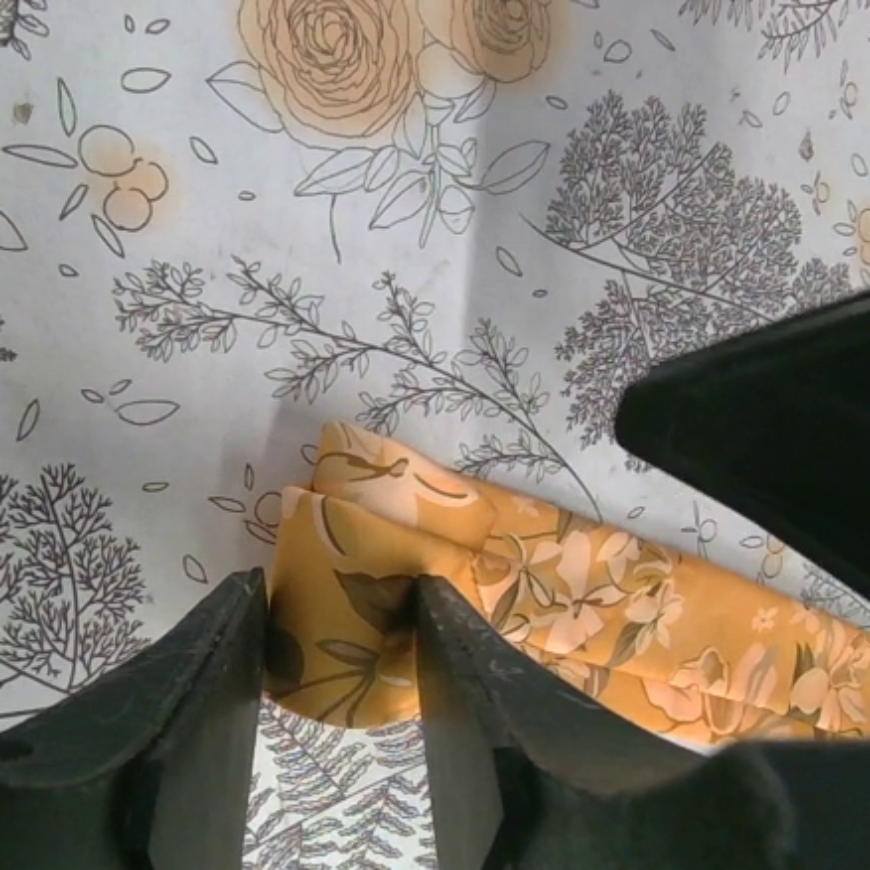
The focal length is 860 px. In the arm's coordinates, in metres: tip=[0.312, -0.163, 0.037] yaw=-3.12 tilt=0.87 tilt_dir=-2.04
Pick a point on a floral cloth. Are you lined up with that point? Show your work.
Floral cloth: at (706, 656)
Going straight down, the gripper lands at: (337, 593)
Gap right in the image ≈ 0.126 m
Gap up in the image ≈ -0.038 m
Image right, in the arm's axes = (cos(yaw), sin(yaw)) = (cos(-3.12), sin(-3.12)) = (-1.000, -0.022)
Image up, in the arm's axes = (-sin(yaw), cos(yaw)) = (0.022, -1.000)
Move = gap right × image right + gap up × image up = 0.126 × (-1.000, -0.022) + (-0.038) × (0.022, -1.000) = (-0.127, 0.035) m
New position = tip + move = (0.312, -0.163) + (-0.127, 0.035) = (0.185, -0.128) m
Distance to move = √((-0.127)² + 0.035²) = 0.132 m
Lined up (within 0.02 m)? 0.132 ≥ 0.02, so no
